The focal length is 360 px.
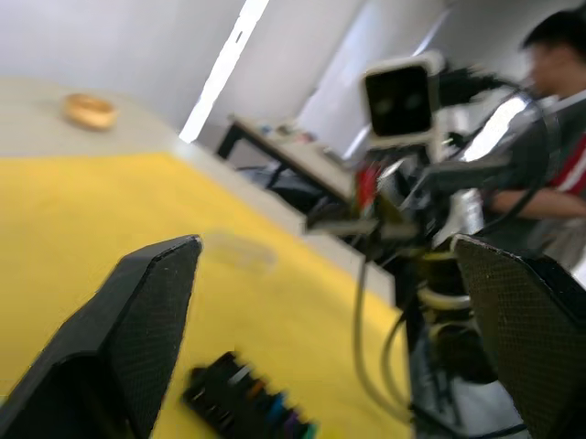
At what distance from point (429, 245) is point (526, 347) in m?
0.15

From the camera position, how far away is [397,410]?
37.0cm

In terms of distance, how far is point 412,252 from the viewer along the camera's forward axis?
233 millimetres

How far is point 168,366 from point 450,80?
21.7 cm

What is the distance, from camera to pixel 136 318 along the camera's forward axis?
6.4 centimetres

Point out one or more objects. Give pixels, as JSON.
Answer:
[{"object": "clear cover", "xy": [240, 251]}]

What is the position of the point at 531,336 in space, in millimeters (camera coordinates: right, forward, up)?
(47, 69, -24)

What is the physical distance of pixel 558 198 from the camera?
906 millimetres

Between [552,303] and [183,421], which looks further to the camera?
[183,421]

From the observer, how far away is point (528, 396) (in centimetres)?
7.0

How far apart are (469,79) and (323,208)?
117 mm

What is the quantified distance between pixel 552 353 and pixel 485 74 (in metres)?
0.19

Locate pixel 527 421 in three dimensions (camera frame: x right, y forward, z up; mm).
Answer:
(48, 70, -41)

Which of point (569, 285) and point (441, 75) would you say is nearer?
point (569, 285)

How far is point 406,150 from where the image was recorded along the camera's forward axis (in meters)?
0.21

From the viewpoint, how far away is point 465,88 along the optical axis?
0.705 ft

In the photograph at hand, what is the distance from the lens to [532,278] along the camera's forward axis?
0.07 metres

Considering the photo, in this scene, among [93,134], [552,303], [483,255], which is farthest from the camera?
[93,134]
